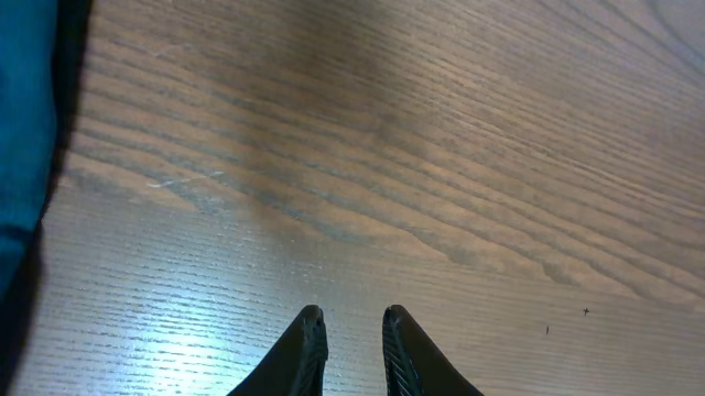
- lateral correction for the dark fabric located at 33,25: left: 13.8 centimetres
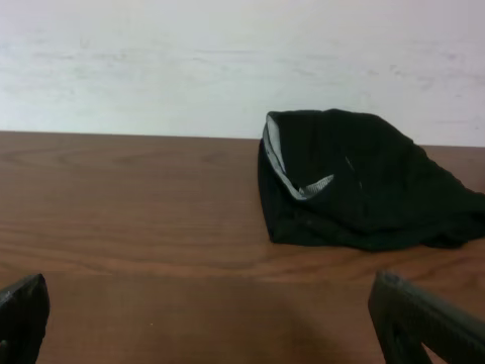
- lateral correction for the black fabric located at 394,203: right: 22.6 centimetres
